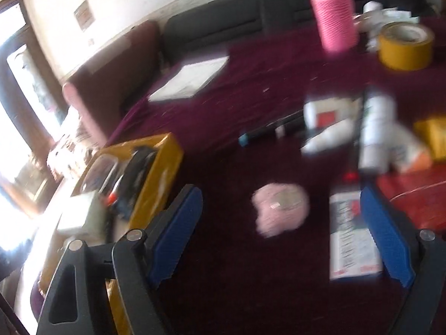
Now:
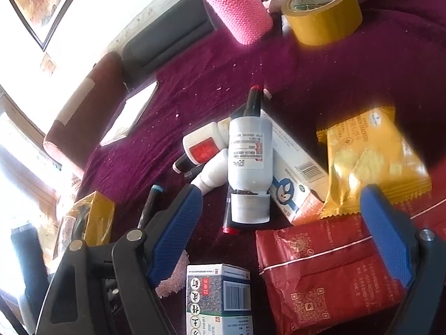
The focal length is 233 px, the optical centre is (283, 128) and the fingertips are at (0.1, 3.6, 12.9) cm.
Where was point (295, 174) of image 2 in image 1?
[408, 143]
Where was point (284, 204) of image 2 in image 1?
[397, 160]
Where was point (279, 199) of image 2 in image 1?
[393, 158]
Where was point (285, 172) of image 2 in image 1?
[401, 141]
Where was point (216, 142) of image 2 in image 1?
[340, 114]
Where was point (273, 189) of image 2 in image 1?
[388, 151]
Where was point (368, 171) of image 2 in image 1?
out of view
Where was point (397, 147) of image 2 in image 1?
out of view
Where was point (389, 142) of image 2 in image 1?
out of view
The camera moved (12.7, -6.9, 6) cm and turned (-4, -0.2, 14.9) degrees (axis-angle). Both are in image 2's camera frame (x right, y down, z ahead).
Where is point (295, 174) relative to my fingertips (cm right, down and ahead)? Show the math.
Match in image 1: (408, 143)
Lens distortion: too large to triangulate
Estimated depth ≈ 17.0 cm
Right of the camera = (x - centre x) * depth / focal length = (295 - 283) * 17.0 / 233 = 0.9 cm
Down from the camera = (y - centre y) * depth / focal length = (174 - 128) * 17.0 / 233 = 3.4 cm
From the fingertips = (right, down, depth) - fingertips = (0.9, 3.4, 17.0) - (0.1, 3.6, 12.9) = (0.8, -0.2, 4.1) cm
If I closed now, would that point be between the fingertips? no
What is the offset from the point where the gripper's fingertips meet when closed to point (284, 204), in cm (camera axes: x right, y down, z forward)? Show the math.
Match in image 1: (397, 160)
Lens distortion: too large to triangulate
Estimated depth ≈ 16.4 cm
Right of the camera ≈ 0.1 cm
Down from the camera ≈ 5.5 cm
From the fingertips = (right, down, depth) - fingertips = (0.1, 5.5, 16.4) - (0.1, 3.6, 12.9) = (0.0, 1.9, 3.5) cm
If I closed now, would that point be between the fingertips? no
